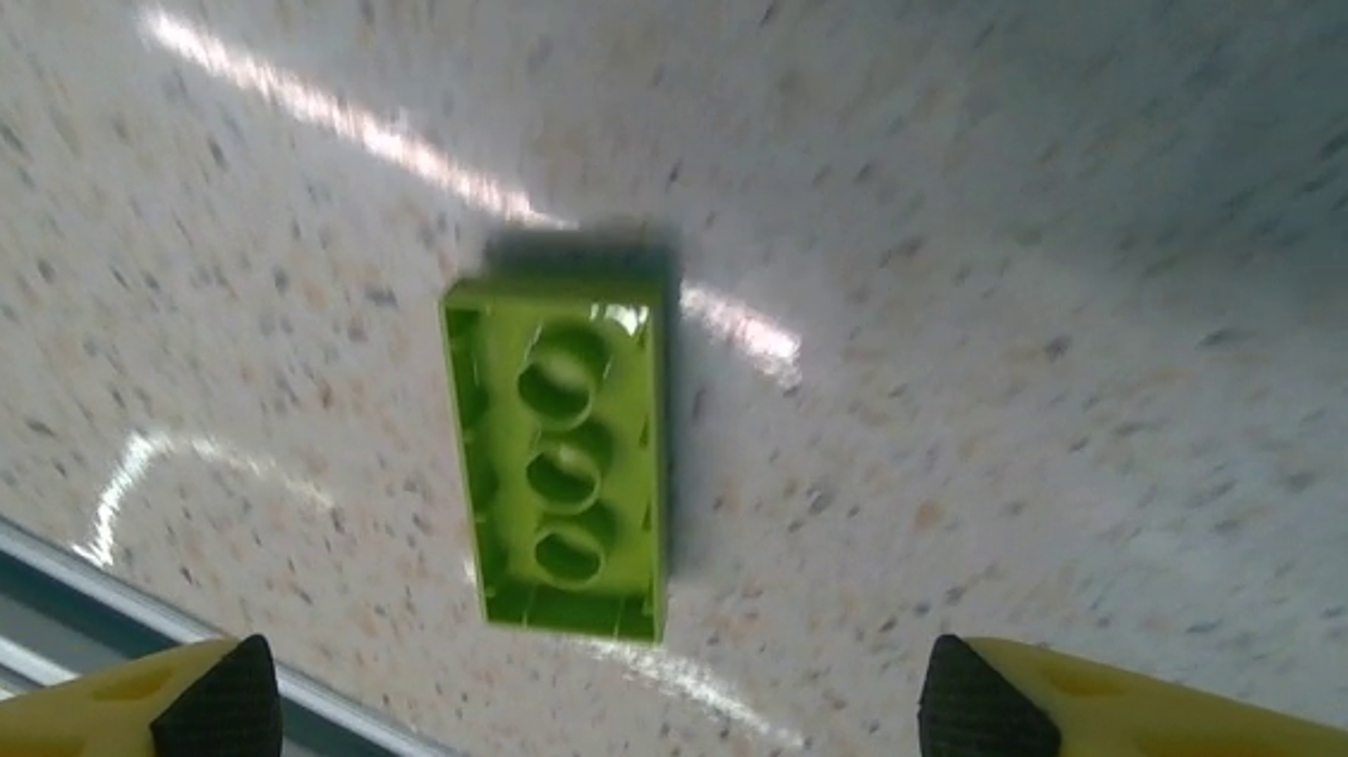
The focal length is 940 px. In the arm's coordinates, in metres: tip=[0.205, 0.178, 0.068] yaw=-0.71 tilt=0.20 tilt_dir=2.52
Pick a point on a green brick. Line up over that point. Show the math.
Green brick: pixel (559, 360)
Where the gripper would land: (669, 398)
Offset right in the picture ≈ -0.016 m
Offset up in the picture ≈ 0.007 m
Picture right, in the arm's axes = (cos(yaw), sin(yaw)) = (cos(-0.71), sin(-0.71)) = (0.758, -0.652)
Picture up, in the arm's axes = (-sin(yaw), cos(yaw)) = (0.652, 0.758)
Move = offset right × picture right + offset up × picture up = -0.016 × (0.758, -0.652) + 0.007 × (0.652, 0.758) = (-0.008, 0.016) m
Goal = tip + move = (0.205, 0.178) + (-0.008, 0.016) = (0.197, 0.194) m
Distance to move = √((-0.008)² + 0.016²) = 0.018 m
Lined up already (within 0.02 m)? 0.018 < 0.02, so yes
